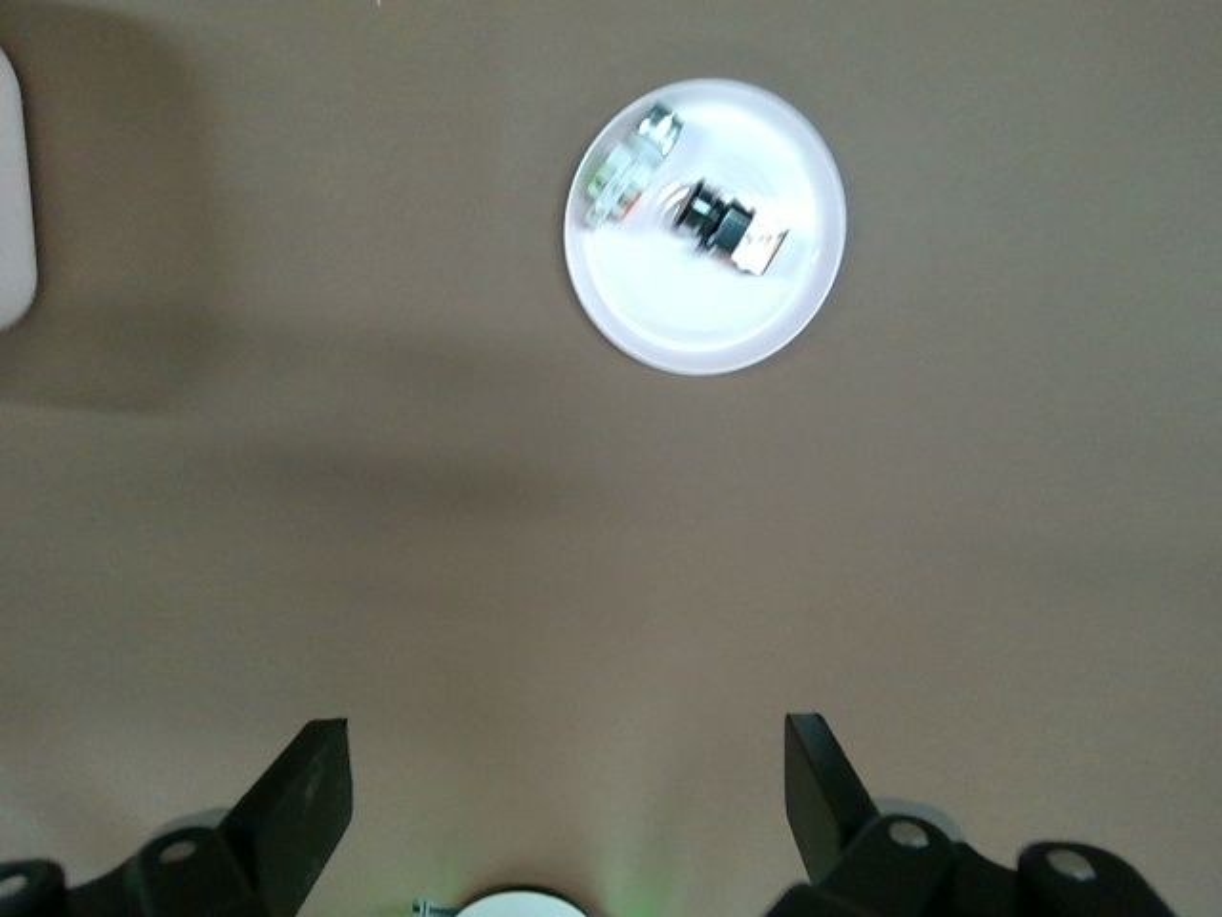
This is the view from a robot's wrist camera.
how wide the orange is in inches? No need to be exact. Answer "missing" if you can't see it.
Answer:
missing
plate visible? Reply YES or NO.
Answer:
YES
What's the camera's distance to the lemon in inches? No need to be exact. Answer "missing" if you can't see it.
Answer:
missing
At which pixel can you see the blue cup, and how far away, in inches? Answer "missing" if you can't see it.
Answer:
missing
